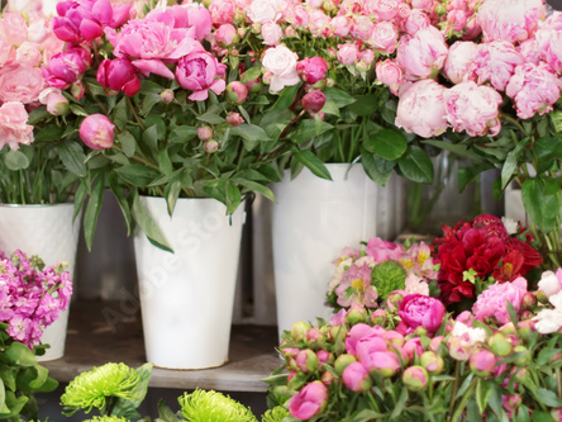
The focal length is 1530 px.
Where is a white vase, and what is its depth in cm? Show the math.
Position in the image: (318, 235)
Endpoints: (277, 328), (347, 165)
Size in pixels = sqrt((347 - 277)^2 + (328 - 165)^2) = 177 px
Actual size: about 27.9 cm
Depth = focal length * actual size / size in pixels = 1530 * 27.9 / 177 = 241.2 cm
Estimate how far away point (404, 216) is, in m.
2.568
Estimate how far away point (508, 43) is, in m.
2.170
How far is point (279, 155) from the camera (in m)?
2.271
